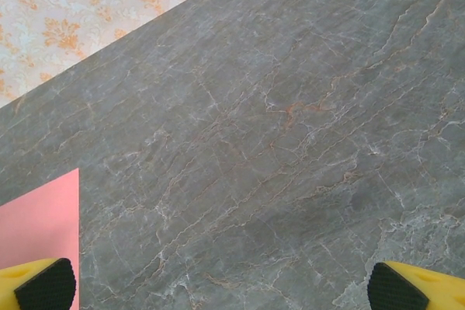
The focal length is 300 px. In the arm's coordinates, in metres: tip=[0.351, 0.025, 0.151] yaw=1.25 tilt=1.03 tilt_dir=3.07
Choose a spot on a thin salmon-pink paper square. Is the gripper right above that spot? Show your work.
Thin salmon-pink paper square: pixel (33, 228)
Spot straight below the gripper: (300, 307)
Gap right in the picture ≈ -0.275 m
Gap up in the picture ≈ 0.085 m
Picture right, in the arm's axes = (cos(yaw), sin(yaw)) = (cos(1.25), sin(1.25)) = (0.315, 0.949)
Picture up, in the arm's axes = (-sin(yaw), cos(yaw)) = (-0.949, 0.315)
Move = gap right · picture right + gap up · picture up = -0.275 · (0.315, 0.949) + 0.085 · (-0.949, 0.315) = (-0.167, -0.234) m
New position = tip + move = (0.351, 0.025) + (-0.167, -0.234) = (0.184, -0.209) m
Length of the move = √((-0.167)² + (-0.234)²) = 0.287 m
Lined up (within 0.02 m)? 0.287 ≥ 0.02, so no
